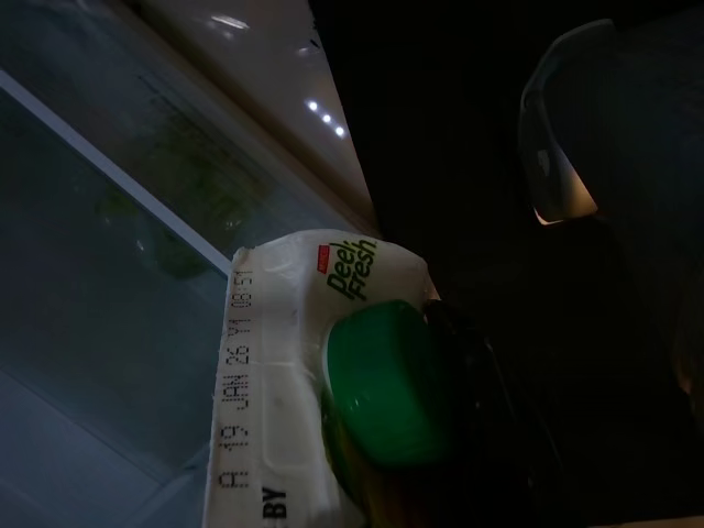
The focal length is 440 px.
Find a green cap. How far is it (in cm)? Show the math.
Location: (385, 371)
Opposite edges: (368, 307), (408, 464)
Size in the image = √((408 - 368)² + (464 - 307)²) = 162 px
True size ≈ 2.7 cm
Distance from the camera = focal length · true size / size in the image = 440 · 2.7 / 162 = 7.3 cm
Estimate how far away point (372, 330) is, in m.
0.075
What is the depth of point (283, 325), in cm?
8.1
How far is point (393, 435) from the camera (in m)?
0.068
